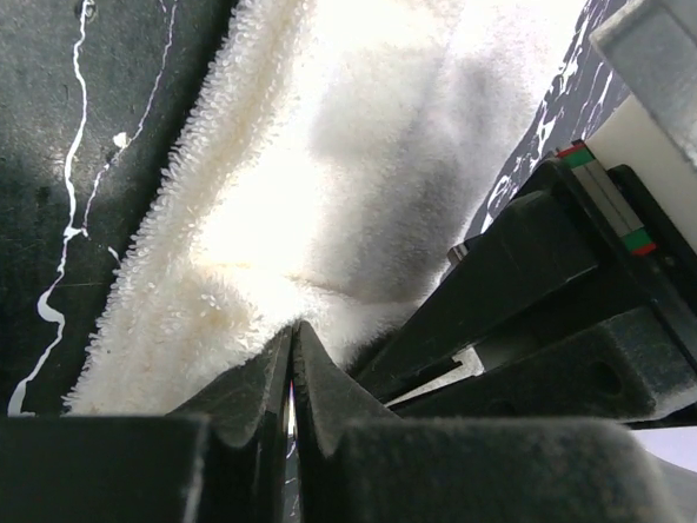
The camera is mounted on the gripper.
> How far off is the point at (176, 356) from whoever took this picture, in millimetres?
114 millimetres from the camera.
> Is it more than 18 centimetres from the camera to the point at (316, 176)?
nope
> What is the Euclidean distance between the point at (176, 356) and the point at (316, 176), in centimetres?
Approximately 6 centimetres.
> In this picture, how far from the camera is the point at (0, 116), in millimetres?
Depth: 74 millimetres.
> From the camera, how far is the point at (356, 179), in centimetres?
I'd say 15 centimetres.
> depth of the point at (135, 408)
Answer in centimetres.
It's 12 centimetres away.
